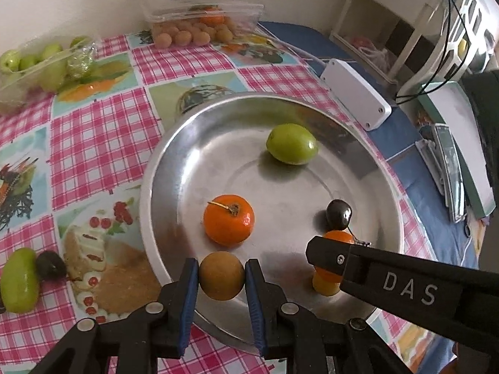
Kindly provide the distance between the orange at x=228, y=217 and the green fruit at x=290, y=143. about 9.2 centimeters
Estimate the orange at x=228, y=217's real width, not how big it looks in the image. about 3.6 centimeters
Which has the lower depth value, the orange at x=228, y=217 or the green fruit at x=290, y=143? the orange
